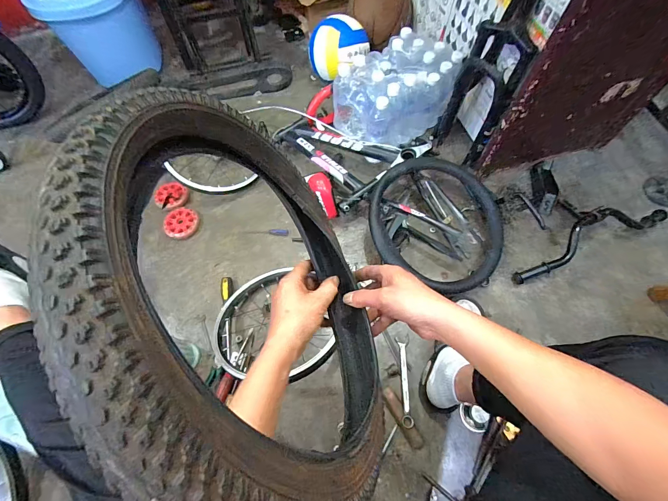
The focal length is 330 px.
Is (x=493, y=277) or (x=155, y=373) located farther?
(x=493, y=277)

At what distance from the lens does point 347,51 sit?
104.6cm

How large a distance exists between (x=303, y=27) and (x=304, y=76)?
0.297 m

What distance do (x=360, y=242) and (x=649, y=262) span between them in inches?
31.06

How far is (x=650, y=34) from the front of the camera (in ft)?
2.275

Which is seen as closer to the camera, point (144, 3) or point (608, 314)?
point (608, 314)

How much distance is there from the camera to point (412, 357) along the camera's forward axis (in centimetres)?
82.0

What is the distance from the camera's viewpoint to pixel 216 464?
0.147m

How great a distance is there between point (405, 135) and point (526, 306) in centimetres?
61.6

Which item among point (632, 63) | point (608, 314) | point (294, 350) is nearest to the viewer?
point (294, 350)

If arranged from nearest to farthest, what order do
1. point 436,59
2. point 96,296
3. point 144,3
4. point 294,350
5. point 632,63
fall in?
point 96,296
point 294,350
point 632,63
point 436,59
point 144,3

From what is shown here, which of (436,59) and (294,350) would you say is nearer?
(294,350)

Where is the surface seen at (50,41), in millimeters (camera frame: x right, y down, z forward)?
(-1087, -801, 1250)

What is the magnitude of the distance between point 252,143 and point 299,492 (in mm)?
315

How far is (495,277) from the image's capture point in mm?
881

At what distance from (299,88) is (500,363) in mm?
1147

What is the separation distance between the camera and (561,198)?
94.1 centimetres

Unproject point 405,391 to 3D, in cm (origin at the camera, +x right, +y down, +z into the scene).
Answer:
(16.7, 32.7, 75.9)

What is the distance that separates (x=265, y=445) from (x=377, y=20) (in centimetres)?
128.1

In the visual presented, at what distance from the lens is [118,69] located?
1203 mm

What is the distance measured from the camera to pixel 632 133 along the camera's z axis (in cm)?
95.3

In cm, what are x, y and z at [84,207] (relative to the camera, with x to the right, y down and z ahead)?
(-11.4, -2.0, 15.0)

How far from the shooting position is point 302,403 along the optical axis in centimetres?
77.3
